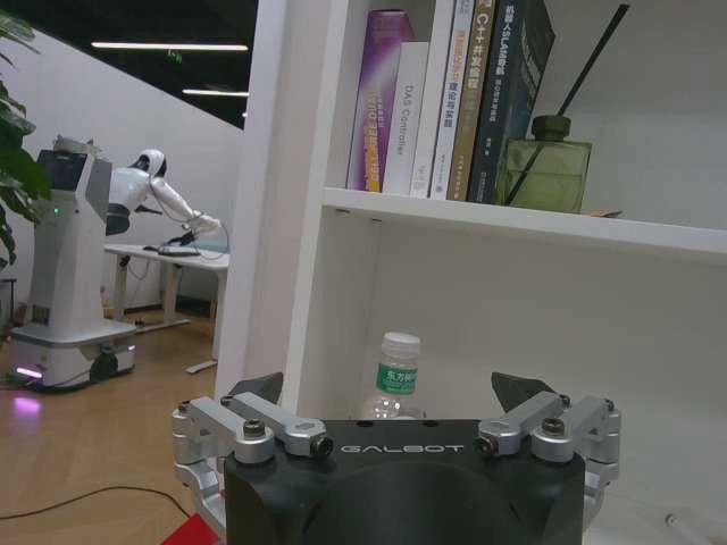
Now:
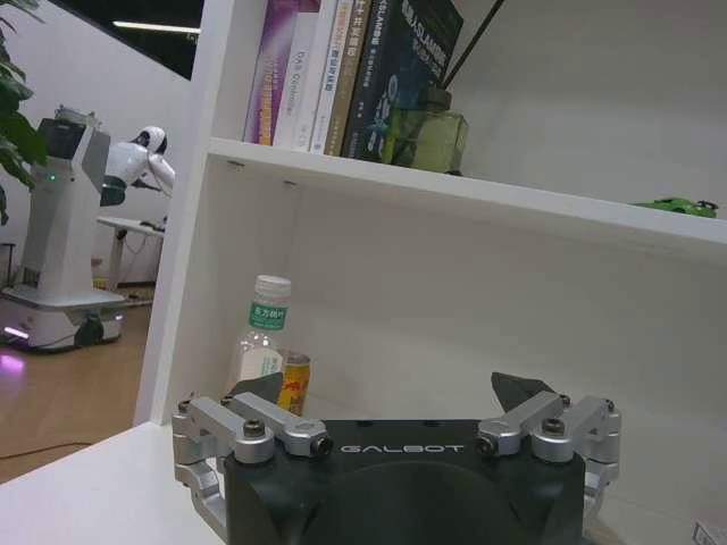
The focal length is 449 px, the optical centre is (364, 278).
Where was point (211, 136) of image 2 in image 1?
[325, 186]
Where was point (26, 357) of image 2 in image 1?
[41, 397]
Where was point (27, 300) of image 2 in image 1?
[39, 338]
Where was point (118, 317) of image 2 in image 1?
[131, 347]
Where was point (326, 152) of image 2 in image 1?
[449, 195]
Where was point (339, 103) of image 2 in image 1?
[461, 141]
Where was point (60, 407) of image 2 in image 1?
[87, 449]
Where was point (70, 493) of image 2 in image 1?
out of view
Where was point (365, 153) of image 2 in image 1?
[492, 194]
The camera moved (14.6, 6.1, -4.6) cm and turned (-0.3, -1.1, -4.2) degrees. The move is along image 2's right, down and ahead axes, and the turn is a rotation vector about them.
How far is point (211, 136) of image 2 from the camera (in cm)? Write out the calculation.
Same point in image 1: (325, 186)
Lens distortion: small
With the camera's turn undone = (325, 186) rotated by (0.3, 1.1, 4.2) degrees = (341, 181)
Parallax in x = 341 - 211 = 130 px
Pixels from centre = 341 - 364 = -23 px
Depth = (focal length · move right - pixels from centre · move ahead) / parallax = (449 · 14.6 - (-23) · (-4.6)) / 130 = (6555.4 - 105.8) / 130 = 6449.6 / 130 = 49.6 cm
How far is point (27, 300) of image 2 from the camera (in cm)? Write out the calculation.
Same point in image 1: (39, 338)
Lens distortion: small
With the camera's turn undone = (39, 338) rotated by (0.3, 1.1, 4.2) degrees = (49, 312)
Parallax in x = 49 - 27 = 22 px
Pixels from centre = 49 - 364 = -315 px
Depth = (focal length · move right - pixels from centre · move ahead) / parallax = (449 · 14.6 - (-315) · (-4.6)) / 22 = (6555.4 - 1449) / 22 = 5106.4 / 22 = 232.1 cm
